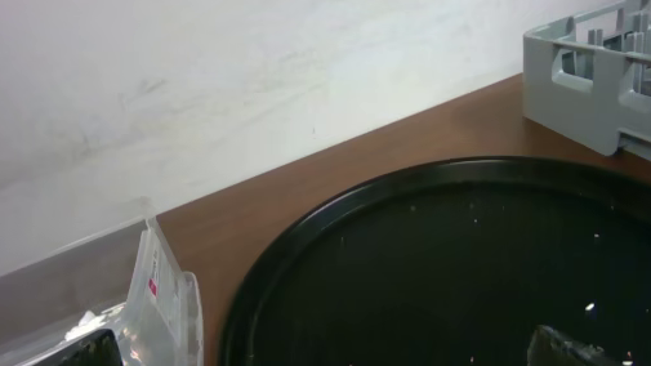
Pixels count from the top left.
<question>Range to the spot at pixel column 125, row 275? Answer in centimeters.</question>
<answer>42.2 centimetres</answer>
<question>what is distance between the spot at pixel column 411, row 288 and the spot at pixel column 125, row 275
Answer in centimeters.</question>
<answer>28.7 centimetres</answer>
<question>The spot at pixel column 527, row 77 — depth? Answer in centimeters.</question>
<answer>51.9 centimetres</answer>
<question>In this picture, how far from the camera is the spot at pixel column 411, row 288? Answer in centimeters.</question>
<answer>33.4 centimetres</answer>
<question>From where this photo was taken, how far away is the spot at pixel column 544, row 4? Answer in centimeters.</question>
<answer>65.4 centimetres</answer>
